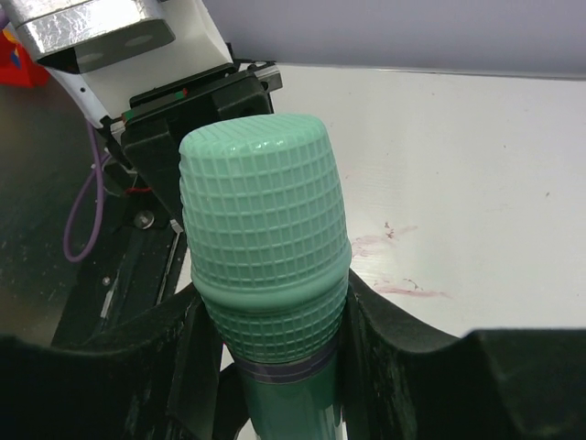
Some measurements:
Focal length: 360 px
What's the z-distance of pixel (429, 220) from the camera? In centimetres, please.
roughly 50.4 cm
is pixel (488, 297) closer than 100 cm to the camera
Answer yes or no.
yes
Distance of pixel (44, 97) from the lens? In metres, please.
roughly 0.657 m
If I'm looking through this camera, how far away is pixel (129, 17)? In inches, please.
roughly 4.2 in
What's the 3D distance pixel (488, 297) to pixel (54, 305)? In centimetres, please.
roughly 58.1 cm
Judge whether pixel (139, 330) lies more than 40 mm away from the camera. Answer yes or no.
yes
